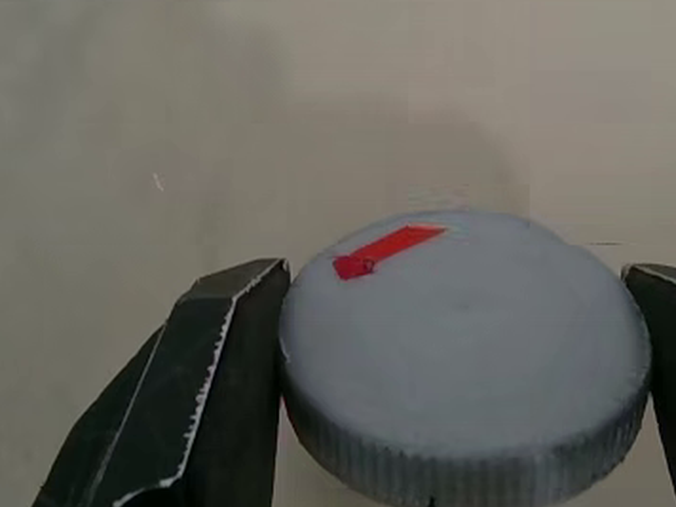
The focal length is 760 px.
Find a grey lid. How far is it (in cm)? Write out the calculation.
Pixel: (464, 357)
Opposite edges: (281, 363), (650, 363)
Apparent size = 650 - 281 = 369 px
Physical size ≈ 4.1 cm
Depth = focal length × physical size / apparent size = 760 × 4.1 / 369 = 8.4 cm
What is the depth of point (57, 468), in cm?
6.2
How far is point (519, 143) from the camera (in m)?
0.131
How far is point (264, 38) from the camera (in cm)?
13.6
